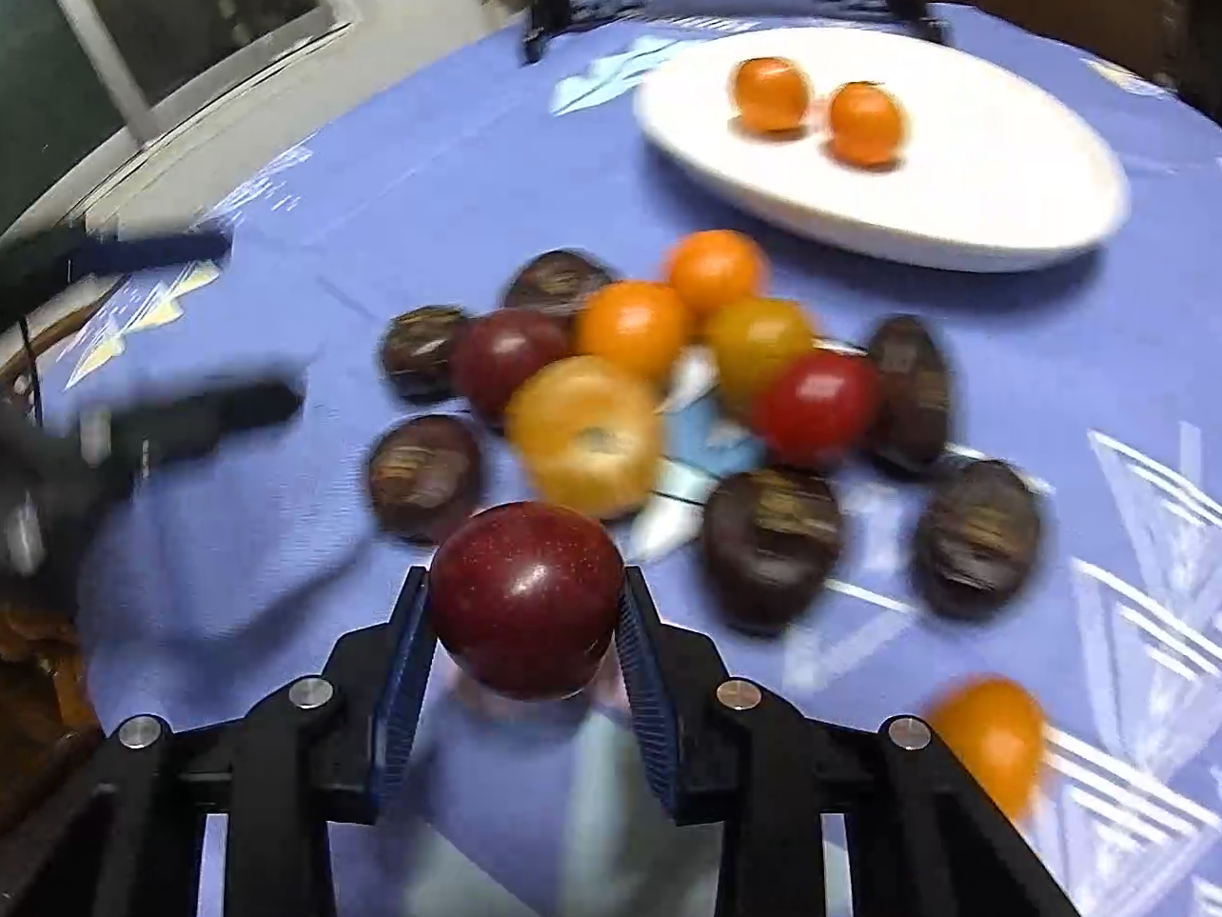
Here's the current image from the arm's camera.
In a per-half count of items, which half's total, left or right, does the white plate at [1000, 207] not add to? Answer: left
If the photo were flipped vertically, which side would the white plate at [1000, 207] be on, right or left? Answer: right
